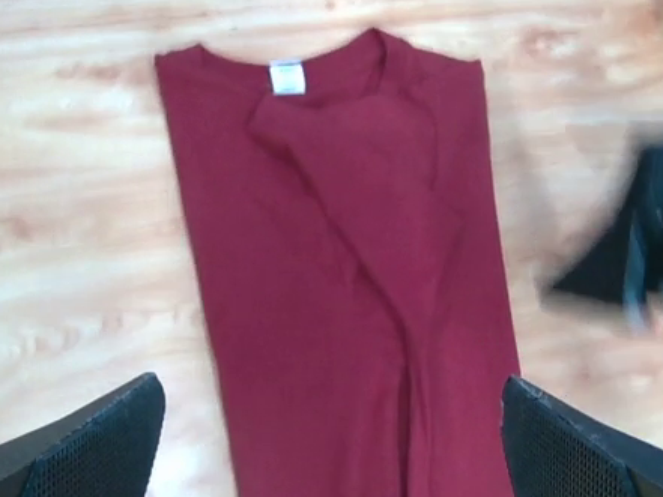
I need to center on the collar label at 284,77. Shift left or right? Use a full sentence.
To bring the tool in line with the collar label at 284,77, nudge it left.
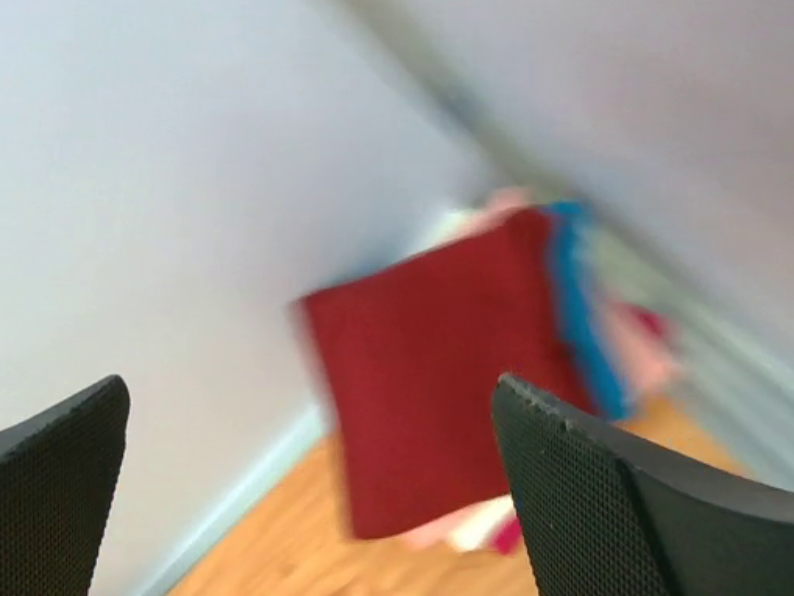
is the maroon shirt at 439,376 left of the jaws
nope
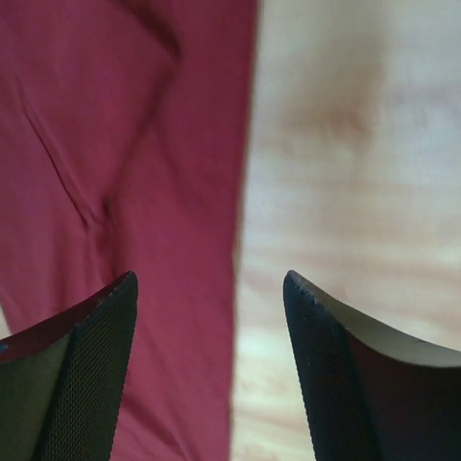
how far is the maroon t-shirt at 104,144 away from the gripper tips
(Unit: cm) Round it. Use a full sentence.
The distance separating the maroon t-shirt at 104,144 from the fingertips is 12 cm.
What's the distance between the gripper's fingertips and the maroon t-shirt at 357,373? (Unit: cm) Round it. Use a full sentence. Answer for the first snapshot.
The gap from the gripper tips to the maroon t-shirt at 357,373 is around 29 cm.
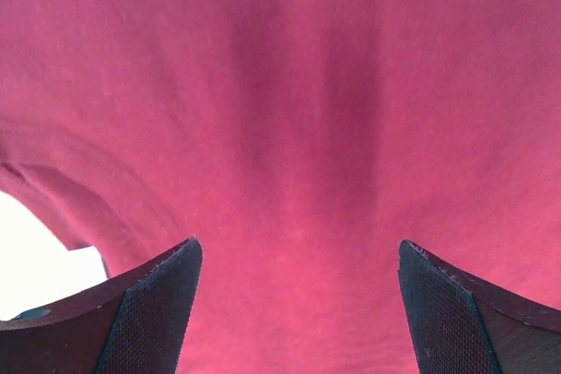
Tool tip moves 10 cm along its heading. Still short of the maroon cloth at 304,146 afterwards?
nope
